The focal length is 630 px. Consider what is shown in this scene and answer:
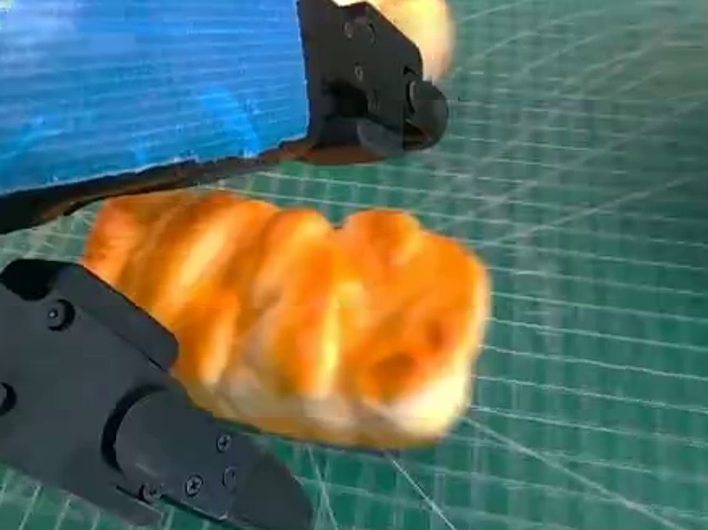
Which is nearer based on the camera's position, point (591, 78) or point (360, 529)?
point (360, 529)

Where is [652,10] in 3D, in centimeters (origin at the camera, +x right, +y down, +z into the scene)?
(13.2, -11.3, 28.5)

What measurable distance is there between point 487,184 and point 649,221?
5.4 cm

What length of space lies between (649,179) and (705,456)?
0.099 metres

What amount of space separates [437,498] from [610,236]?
0.347 ft

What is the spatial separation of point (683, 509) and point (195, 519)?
0.408 ft

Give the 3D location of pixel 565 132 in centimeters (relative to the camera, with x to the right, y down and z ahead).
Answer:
(7.9, -5.0, 24.1)

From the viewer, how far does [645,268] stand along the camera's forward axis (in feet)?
0.677

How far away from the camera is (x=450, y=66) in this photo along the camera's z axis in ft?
0.868

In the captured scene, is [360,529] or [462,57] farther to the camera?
[462,57]

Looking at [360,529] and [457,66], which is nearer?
[360,529]

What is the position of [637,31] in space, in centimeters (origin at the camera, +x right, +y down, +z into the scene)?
(12.1, -10.0, 27.6)

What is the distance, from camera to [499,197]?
0.224m

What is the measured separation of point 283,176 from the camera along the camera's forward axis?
9.06 inches

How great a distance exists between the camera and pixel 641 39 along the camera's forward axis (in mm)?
273

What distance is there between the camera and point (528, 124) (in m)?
0.244

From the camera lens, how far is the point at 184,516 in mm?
164

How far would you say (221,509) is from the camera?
0.306 feet

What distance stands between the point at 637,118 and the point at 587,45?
1.80 inches

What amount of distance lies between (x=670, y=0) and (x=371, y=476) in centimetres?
25.2

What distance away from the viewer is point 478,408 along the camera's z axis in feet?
0.592
